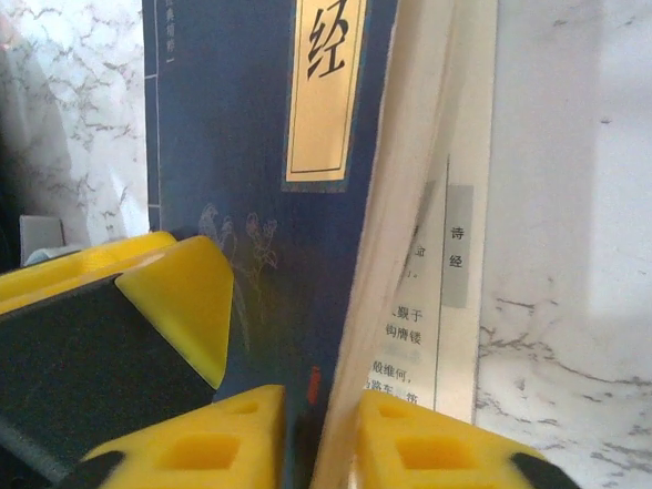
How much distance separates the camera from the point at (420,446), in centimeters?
7.2 cm
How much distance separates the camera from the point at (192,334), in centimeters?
10.0 cm
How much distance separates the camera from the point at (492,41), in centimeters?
9.7 cm
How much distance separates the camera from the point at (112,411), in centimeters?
8.6 cm
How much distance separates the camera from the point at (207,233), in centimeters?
14.8 cm
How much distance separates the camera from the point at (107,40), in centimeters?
19.8 cm
